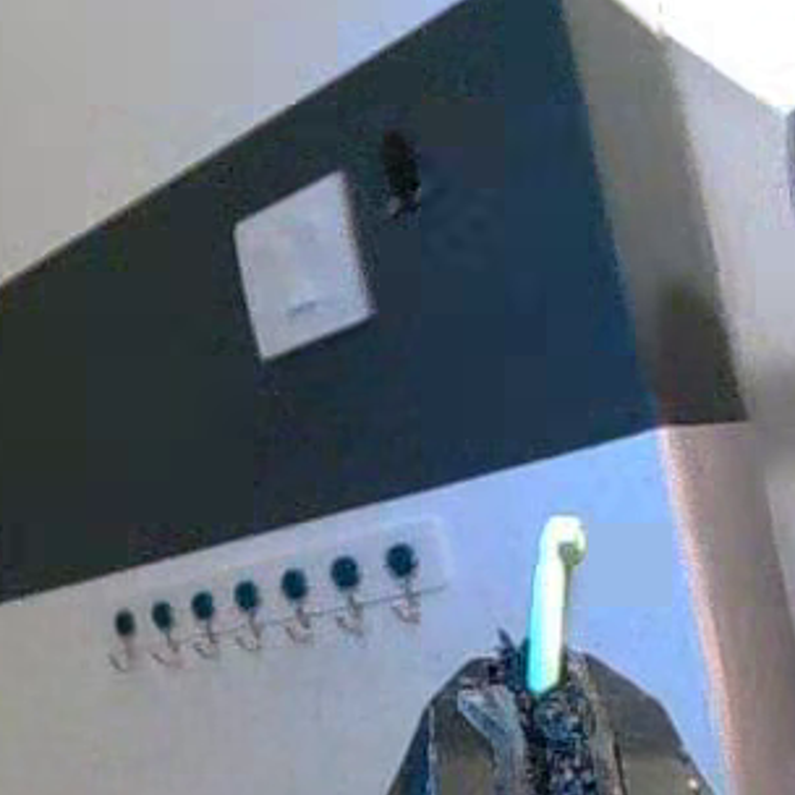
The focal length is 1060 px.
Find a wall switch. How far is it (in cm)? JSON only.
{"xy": [304, 262], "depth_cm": 56.3}
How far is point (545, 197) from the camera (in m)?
0.48
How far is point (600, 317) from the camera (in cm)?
47.0
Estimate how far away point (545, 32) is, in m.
0.48
